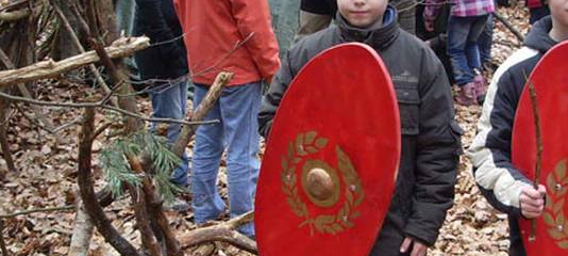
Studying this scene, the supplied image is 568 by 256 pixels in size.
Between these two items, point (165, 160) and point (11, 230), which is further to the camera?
point (11, 230)

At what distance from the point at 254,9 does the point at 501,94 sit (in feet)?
7.21

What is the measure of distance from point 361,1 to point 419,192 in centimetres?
63

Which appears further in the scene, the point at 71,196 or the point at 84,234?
the point at 71,196

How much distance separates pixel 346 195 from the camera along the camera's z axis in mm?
3070

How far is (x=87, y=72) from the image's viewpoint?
8.37 metres

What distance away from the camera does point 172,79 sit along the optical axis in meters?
5.86

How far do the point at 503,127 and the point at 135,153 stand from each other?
118 centimetres

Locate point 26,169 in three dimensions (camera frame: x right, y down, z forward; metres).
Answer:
(-1.70, 0.27, 6.68)

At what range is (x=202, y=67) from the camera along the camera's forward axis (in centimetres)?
518

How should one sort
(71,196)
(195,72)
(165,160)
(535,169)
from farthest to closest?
(71,196) > (195,72) > (165,160) > (535,169)

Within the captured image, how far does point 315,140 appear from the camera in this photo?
124 inches

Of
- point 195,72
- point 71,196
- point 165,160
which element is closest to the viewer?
point 165,160

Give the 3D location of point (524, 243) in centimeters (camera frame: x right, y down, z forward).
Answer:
(72, 34, 296)

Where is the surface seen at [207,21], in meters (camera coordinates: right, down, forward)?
(-0.39, -0.54, 5.15)

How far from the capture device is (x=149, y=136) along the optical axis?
3.33 metres

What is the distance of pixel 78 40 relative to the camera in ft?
23.6

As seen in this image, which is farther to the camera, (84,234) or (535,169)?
(84,234)

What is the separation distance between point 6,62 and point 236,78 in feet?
6.12

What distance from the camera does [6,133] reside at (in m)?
7.12

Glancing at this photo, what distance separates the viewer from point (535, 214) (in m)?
2.82

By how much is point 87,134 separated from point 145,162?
0.84 feet

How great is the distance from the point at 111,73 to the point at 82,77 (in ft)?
16.1
